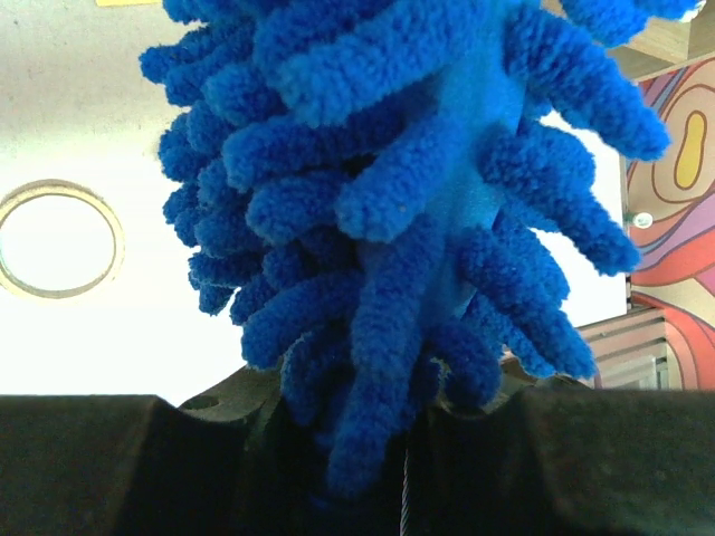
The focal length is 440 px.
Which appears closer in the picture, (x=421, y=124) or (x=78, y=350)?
(x=421, y=124)

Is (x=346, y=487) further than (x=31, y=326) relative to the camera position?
No

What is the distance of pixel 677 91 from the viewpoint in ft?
1.820

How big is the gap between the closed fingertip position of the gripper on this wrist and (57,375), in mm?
313

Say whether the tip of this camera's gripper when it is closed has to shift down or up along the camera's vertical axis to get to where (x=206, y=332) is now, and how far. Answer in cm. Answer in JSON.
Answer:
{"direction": "down", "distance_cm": 3.9}

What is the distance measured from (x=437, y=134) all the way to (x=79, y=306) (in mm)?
369

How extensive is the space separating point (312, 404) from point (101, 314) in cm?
33.3

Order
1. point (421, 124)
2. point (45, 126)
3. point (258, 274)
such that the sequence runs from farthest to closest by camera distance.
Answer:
point (45, 126) → point (258, 274) → point (421, 124)

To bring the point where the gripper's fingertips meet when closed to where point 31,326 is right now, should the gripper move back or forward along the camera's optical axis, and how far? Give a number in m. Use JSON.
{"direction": "forward", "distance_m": 0.186}

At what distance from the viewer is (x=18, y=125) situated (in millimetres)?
325

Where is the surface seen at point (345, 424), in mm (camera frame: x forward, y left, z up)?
(73, 2, -26)

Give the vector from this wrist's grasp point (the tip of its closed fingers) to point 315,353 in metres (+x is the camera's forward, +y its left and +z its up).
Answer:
(-0.066, 0.006, 0.002)

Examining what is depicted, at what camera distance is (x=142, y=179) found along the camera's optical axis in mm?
358

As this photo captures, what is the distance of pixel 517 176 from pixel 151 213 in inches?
13.80

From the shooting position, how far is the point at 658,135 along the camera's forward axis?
6.6cm

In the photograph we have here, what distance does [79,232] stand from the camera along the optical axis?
344 millimetres

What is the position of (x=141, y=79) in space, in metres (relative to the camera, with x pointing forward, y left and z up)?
(0.353, 0.176, 0.152)

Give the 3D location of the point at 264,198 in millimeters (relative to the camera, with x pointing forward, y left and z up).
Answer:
(72, 15, 11)

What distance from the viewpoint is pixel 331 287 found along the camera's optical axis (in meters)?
0.078

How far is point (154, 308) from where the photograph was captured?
36.7cm

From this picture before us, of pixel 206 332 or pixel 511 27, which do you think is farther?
pixel 206 332

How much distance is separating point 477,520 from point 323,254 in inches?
1.87

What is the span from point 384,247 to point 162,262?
1.117 feet

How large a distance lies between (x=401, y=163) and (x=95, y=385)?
38.1cm

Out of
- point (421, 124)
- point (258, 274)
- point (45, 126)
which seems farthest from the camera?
point (45, 126)

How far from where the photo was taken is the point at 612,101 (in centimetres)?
6.7

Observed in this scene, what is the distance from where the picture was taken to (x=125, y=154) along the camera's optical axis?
0.352m
